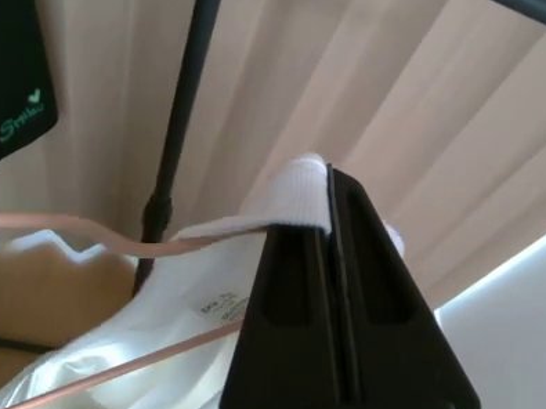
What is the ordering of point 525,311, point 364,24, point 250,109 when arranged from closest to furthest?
point 364,24 → point 250,109 → point 525,311

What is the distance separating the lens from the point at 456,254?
1292 millimetres

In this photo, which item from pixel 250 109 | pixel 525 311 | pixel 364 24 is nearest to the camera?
pixel 364 24

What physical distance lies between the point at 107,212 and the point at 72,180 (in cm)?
19.0

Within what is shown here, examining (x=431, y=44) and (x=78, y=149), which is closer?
(x=431, y=44)

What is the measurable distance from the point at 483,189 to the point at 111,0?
2.903 ft

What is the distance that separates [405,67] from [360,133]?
0.598 ft

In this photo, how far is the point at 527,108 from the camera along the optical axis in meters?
0.843

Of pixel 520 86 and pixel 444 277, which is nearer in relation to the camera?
pixel 520 86

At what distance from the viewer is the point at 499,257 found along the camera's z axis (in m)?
1.274

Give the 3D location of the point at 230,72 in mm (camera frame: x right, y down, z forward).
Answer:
(-83, -257, 878)

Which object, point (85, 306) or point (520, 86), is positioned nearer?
point (520, 86)

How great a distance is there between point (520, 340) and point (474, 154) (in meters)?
0.561

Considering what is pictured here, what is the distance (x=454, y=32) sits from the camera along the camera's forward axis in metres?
0.734

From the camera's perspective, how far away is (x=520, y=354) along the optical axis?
115.5 cm

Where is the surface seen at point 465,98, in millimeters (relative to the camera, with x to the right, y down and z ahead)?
(368, -202, 845)

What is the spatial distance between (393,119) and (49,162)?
0.791m

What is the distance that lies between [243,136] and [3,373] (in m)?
0.812

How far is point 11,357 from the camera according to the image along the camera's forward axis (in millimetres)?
1117

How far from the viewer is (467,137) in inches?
36.43

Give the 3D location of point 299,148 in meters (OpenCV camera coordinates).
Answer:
(0.059, -0.124, 0.994)

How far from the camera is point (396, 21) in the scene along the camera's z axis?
0.734 m

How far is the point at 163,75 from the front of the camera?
0.896 metres
